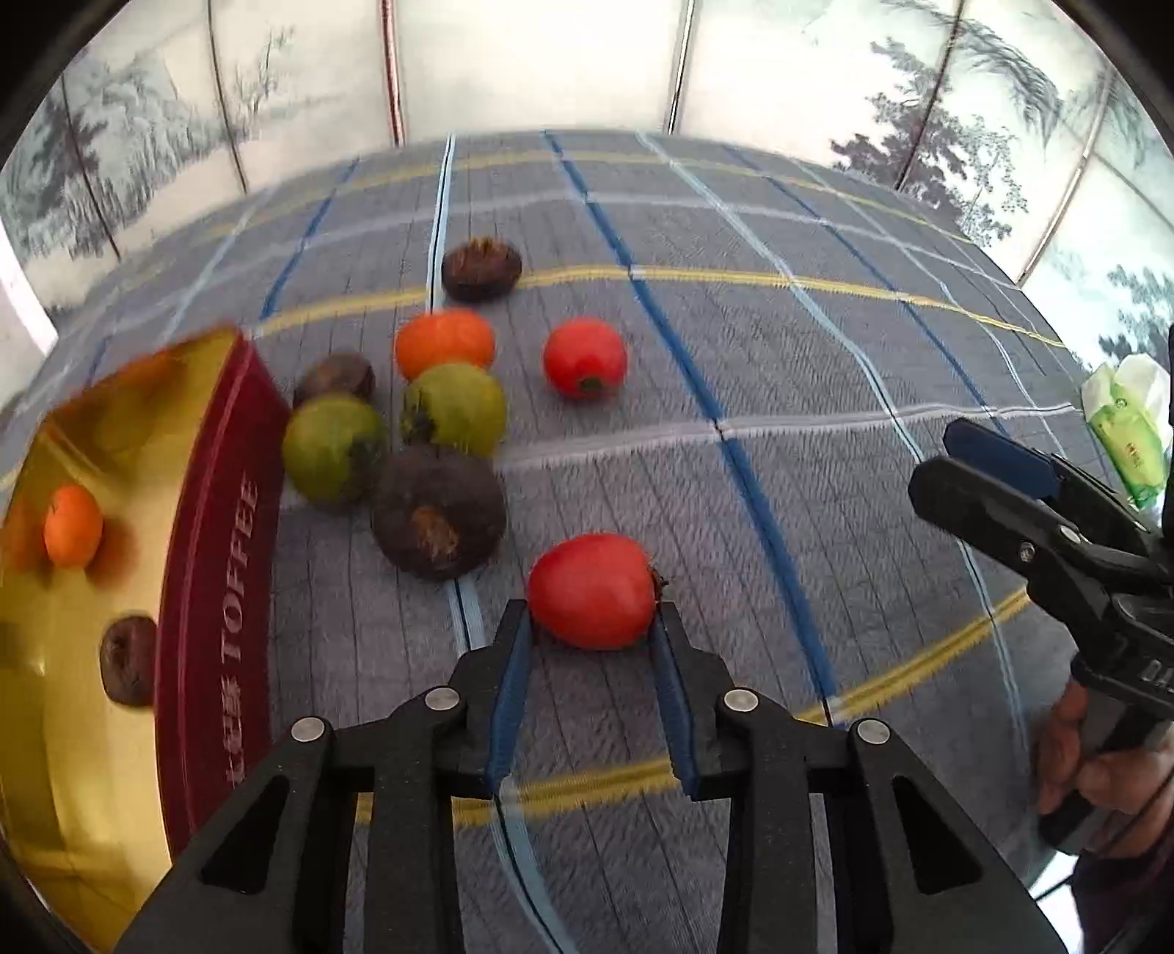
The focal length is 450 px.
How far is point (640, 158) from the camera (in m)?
0.336
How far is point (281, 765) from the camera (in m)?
0.051
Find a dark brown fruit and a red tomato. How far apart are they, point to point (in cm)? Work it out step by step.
Dark brown fruit: at (438, 508), depth ≈ 11.4 cm
Red tomato: at (588, 591), depth ≈ 10.8 cm
Gap across the image ≈ 4.4 cm
Depth gap = 11.4 - 10.8 = 0.6 cm
Total distance = √(gap across the image² + depth gap²) = √(4.4² + 0.6²) = 4.4 cm
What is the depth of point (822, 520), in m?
0.152
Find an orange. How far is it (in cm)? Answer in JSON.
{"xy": [446, 336], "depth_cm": 14.6}
